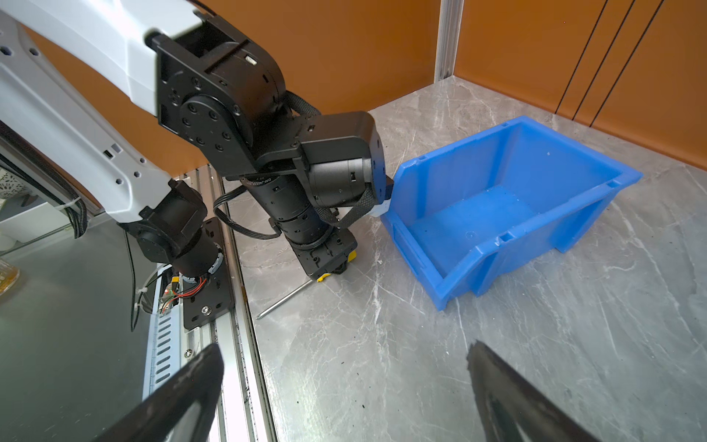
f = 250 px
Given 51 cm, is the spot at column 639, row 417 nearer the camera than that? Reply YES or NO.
YES.
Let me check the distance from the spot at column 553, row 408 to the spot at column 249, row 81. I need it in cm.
20.4 cm.
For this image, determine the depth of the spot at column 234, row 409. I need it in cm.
28.0 cm.
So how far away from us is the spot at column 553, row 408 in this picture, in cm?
6.2 cm.
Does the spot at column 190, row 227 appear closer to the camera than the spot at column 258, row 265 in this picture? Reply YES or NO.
YES.
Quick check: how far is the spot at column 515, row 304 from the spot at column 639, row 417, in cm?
12.0 cm.
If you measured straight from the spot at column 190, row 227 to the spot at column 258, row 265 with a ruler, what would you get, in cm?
11.6 cm.
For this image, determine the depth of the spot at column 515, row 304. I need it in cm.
30.4 cm.
